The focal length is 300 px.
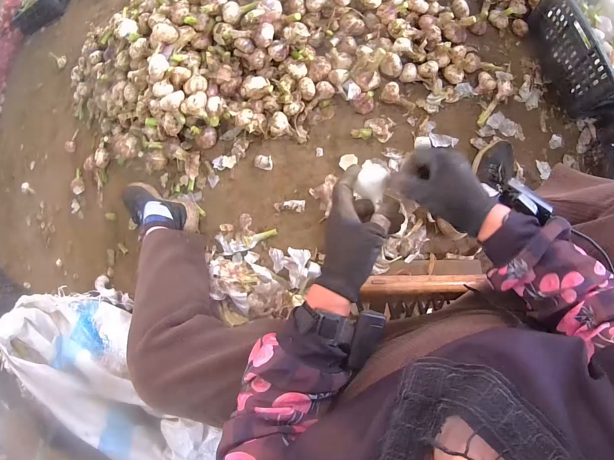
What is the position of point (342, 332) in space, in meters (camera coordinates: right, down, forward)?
(0.038, 0.117, 0.328)

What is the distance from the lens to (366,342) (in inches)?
12.78

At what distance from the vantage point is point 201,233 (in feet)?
2.229

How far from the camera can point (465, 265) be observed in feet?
1.845

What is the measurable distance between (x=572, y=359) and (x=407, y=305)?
330 mm

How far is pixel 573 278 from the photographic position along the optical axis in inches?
9.00

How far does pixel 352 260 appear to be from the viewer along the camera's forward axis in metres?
0.324

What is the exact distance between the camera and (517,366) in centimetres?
15.0

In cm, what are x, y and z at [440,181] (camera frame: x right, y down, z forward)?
(14.3, -5.2, 30.1)

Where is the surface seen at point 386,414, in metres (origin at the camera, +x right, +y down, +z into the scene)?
(0.052, 0.136, 0.185)

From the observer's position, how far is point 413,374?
20.1 centimetres

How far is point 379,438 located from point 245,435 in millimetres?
168

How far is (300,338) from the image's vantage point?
31.4cm

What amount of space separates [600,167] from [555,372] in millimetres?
749

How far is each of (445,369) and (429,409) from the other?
34 mm

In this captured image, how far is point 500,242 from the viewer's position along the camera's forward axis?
286 millimetres

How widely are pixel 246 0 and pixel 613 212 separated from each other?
818mm
